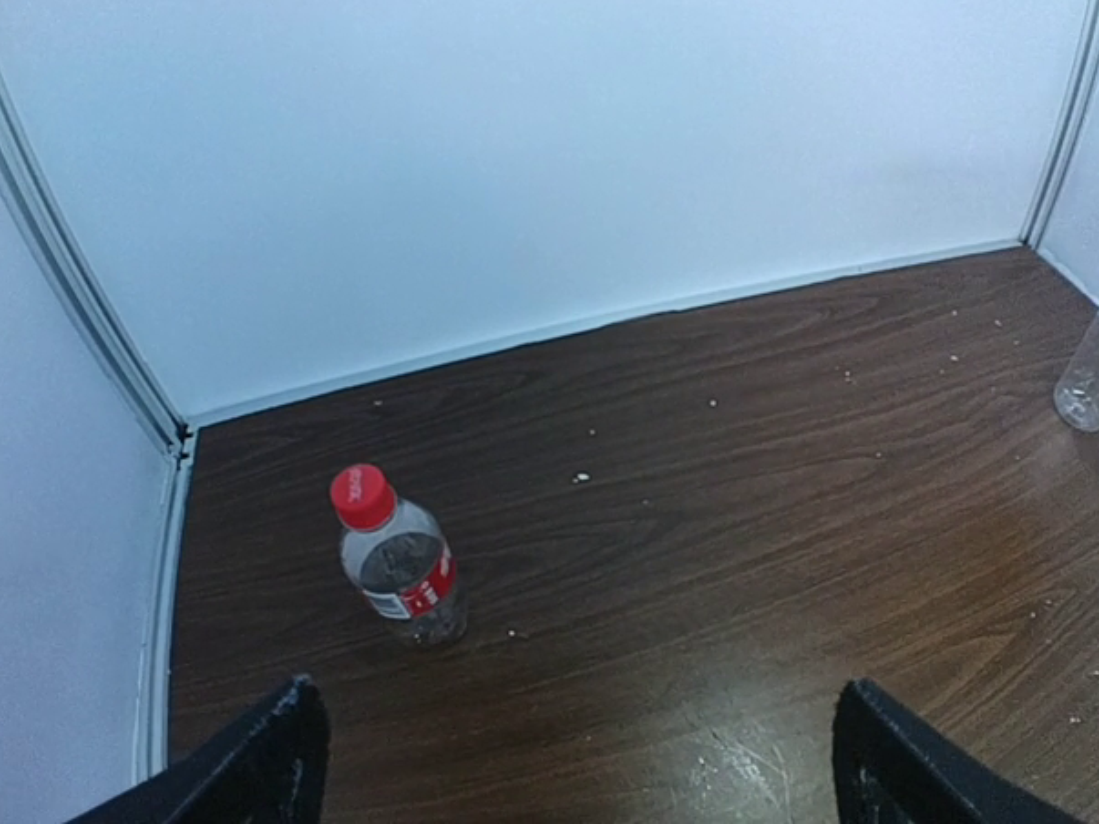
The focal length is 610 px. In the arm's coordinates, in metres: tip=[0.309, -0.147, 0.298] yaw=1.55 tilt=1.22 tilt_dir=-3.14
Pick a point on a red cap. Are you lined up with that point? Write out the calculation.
Red cap: at (361, 494)
Where the gripper would land if lowered straight down: below the picture
Error right in the picture ≈ -0.117 m
Error up in the picture ≈ 0.146 m
Picture right, in the arm's axes = (cos(yaw), sin(yaw)) = (cos(1.55), sin(1.55)) = (0.021, 1.000)
Picture up, in the arm's axes = (-sin(yaw), cos(yaw)) = (-1.000, 0.021)
Move = error right × picture right + error up × picture up = -0.117 × (0.021, 1.000) + 0.146 × (-1.000, 0.021) = (-0.148, -0.114) m
Target = tip + move = (0.309, -0.147) + (-0.148, -0.114) = (0.161, -0.261) m
Distance to move = √((-0.148)² + (-0.114)²) = 0.187 m
Lined up (within 0.02 m)? 0.187 ≥ 0.02, so no
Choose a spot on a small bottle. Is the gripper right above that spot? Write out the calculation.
Small bottle: at (409, 582)
Where the gripper would land if lowered straight down: below the picture
Error right in the picture ≈ -0.107 m
Error up in the picture ≈ 0.131 m
Picture right, in the arm's axes = (cos(yaw), sin(yaw)) = (cos(1.55), sin(1.55)) = (0.021, 1.000)
Picture up, in the arm's axes = (-sin(yaw), cos(yaw)) = (-1.000, 0.021)
Move = error right × picture right + error up × picture up = -0.107 × (0.021, 1.000) + 0.131 × (-1.000, 0.021) = (-0.133, -0.104) m
Target = tip + move = (0.309, -0.147) + (-0.133, -0.104) = (0.176, -0.251) m
Distance to move = √((-0.133)² + (-0.104)²) = 0.169 m
Lined up (within 0.02 m)? 0.169 ≥ 0.02, so no
